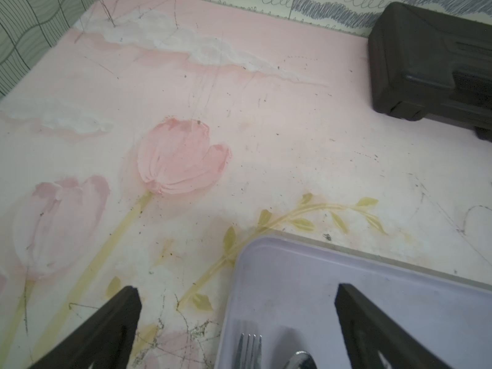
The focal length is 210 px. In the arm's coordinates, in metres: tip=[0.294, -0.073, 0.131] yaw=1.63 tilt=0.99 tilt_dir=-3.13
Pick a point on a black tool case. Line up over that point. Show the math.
Black tool case: pixel (454, 67)
Where the gripper would land: (229, 302)
Gap right in the image ≈ 0.287 m
Gap up in the image ≈ 0.251 m
Image right, in the arm's axes = (cos(yaw), sin(yaw)) = (cos(1.63), sin(1.63)) = (-0.059, 0.998)
Image up, in the arm's axes = (-sin(yaw), cos(yaw)) = (-0.998, -0.059)
Move = gap right × image right + gap up × image up = 0.287 × (-0.059, 0.998) + 0.251 × (-0.998, -0.059) = (-0.267, 0.272) m
Goal = tip + move = (0.294, -0.073) + (-0.267, 0.272) = (0.027, 0.199) m
Distance to move = √((-0.267)² + 0.272²) = 0.381 m
Already lined up (within 0.02 m)? 0.381 ≥ 0.02, so no
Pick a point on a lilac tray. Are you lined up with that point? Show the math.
Lilac tray: pixel (474, 326)
Where the gripper would land: (229, 302)
Gap right in the image ≈ 0.240 m
Gap up in the image ≈ -0.019 m
Image right, in the arm's axes = (cos(yaw), sin(yaw)) = (cos(1.63), sin(1.63)) = (-0.059, 0.998)
Image up, in the arm's axes = (-sin(yaw), cos(yaw)) = (-0.998, -0.059)
Move = gap right × image right + gap up × image up = 0.240 × (-0.059, 0.998) + (-0.019) × (-0.998, -0.059) = (0.005, 0.241) m
Goal = tip + move = (0.294, -0.073) + (0.005, 0.241) = (0.299, 0.168) m
Distance to move = √(0.005² + 0.241²) = 0.241 m
Lined up (within 0.02 m)? 0.241 ≥ 0.02, so no
